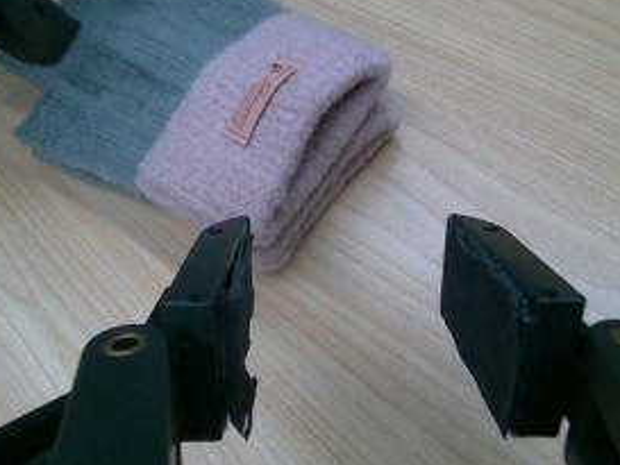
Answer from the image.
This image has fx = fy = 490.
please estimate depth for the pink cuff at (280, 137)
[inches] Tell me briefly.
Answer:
Looks like 5.6 inches.
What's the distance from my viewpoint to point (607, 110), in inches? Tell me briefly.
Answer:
Approximately 7.1 inches.
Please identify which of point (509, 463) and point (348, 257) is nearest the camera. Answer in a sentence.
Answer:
The closer one is point (509, 463).
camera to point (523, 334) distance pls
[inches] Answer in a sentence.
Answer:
The depth is 2.8 inches.
